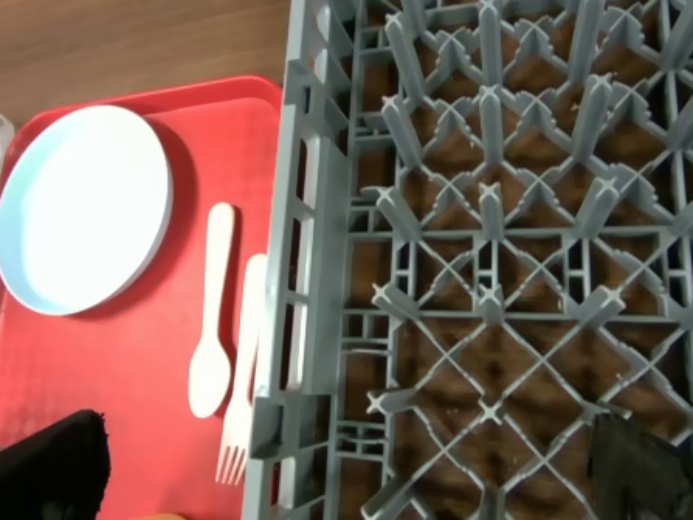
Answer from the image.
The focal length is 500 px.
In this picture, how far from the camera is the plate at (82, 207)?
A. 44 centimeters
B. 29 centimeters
A. 44 centimeters
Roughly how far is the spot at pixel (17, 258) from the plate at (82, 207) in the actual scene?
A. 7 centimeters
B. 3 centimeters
A. 7 centimeters
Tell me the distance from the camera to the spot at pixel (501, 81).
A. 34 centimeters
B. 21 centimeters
A. 34 centimeters
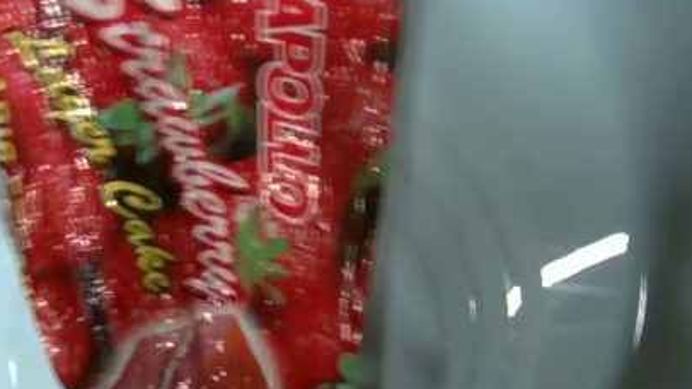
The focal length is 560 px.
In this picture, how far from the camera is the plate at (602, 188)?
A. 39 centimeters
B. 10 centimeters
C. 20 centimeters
B. 10 centimeters
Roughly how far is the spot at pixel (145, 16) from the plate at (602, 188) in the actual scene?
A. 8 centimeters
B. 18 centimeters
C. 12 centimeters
A. 8 centimeters
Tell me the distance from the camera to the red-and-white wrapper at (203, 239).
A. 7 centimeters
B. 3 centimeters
A. 7 centimeters
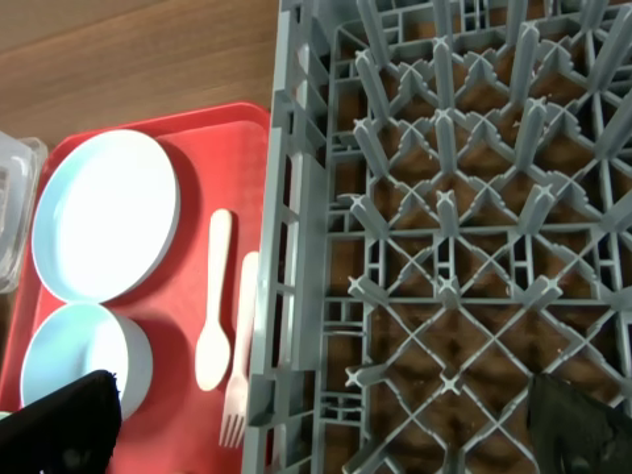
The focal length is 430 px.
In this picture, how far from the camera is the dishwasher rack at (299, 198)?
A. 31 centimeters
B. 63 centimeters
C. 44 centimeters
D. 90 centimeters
A. 31 centimeters
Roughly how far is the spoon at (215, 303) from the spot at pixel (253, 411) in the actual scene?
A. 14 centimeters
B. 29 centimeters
A. 14 centimeters
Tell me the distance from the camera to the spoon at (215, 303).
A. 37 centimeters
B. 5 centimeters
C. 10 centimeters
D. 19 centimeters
A. 37 centimeters
